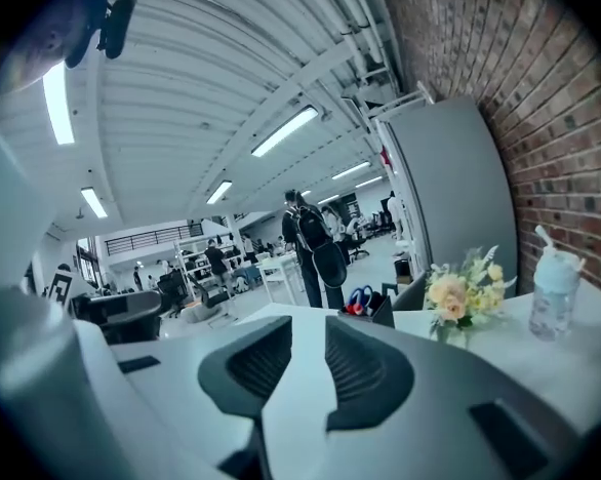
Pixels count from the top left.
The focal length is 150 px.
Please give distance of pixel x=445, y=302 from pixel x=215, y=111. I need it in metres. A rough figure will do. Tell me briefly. Estimated: 2.7 metres.
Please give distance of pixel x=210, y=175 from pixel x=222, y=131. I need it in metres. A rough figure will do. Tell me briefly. Estimated: 1.2 metres.
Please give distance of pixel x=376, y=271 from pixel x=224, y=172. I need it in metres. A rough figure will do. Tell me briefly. Estimated: 3.9 metres.
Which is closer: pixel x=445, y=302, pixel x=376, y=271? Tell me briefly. Pretty sure it's pixel x=445, y=302.
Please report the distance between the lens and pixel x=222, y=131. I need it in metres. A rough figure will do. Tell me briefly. Around 2.0 metres.
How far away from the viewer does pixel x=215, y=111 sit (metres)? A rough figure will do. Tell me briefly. About 1.6 metres from the camera.
